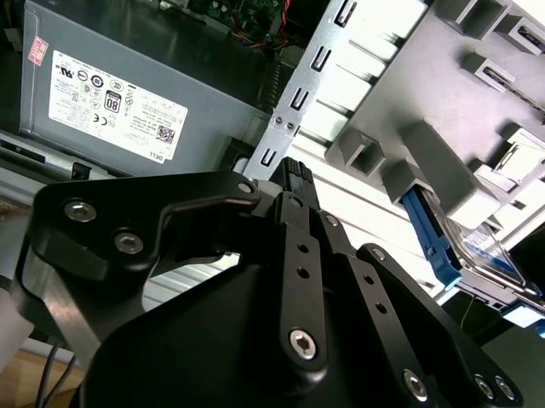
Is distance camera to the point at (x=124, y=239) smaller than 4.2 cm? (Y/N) N.
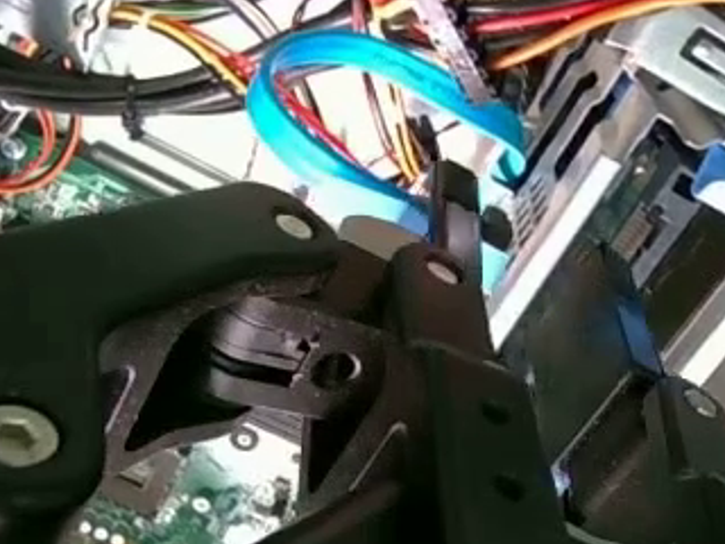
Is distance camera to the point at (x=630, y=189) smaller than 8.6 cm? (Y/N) N.
